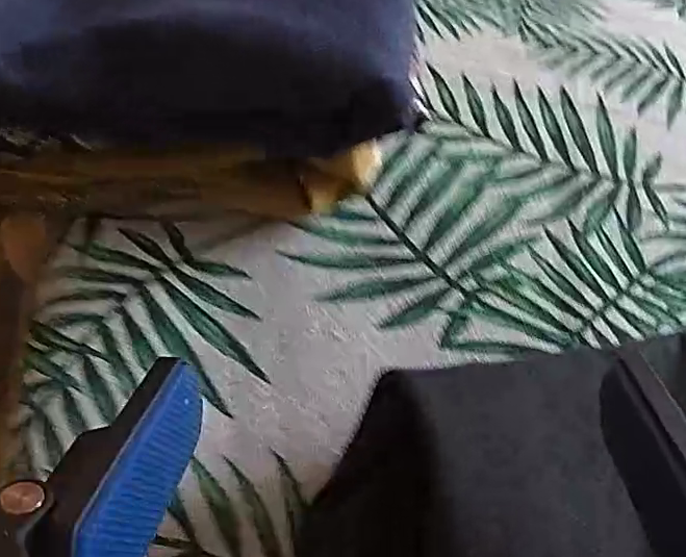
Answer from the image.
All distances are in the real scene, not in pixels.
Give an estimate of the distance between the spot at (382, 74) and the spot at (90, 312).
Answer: 110 millimetres
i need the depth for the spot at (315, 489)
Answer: 158 millimetres
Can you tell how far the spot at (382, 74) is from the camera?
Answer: 150 millimetres
